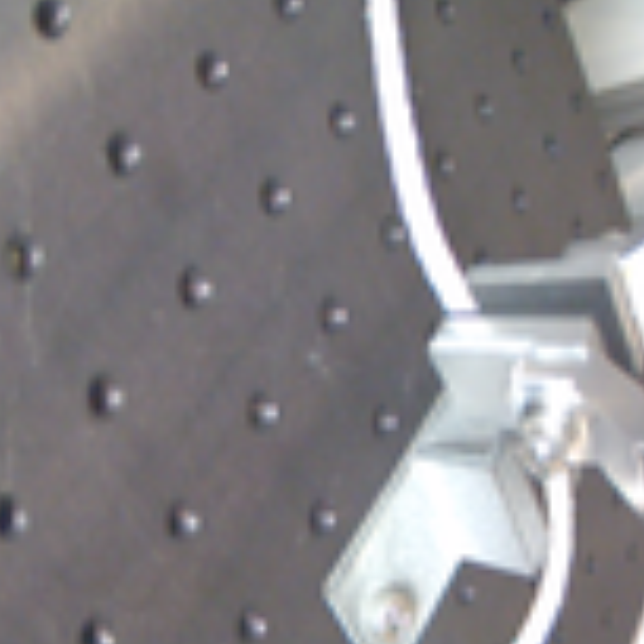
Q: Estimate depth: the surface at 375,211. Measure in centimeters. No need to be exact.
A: 16 cm
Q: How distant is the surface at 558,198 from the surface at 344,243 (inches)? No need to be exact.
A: 4 in
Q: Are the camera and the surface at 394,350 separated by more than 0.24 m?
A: no
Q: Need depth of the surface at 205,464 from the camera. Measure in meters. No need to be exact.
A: 0.13 m
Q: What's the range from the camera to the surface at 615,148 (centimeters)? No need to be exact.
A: 100 cm
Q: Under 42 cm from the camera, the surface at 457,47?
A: yes
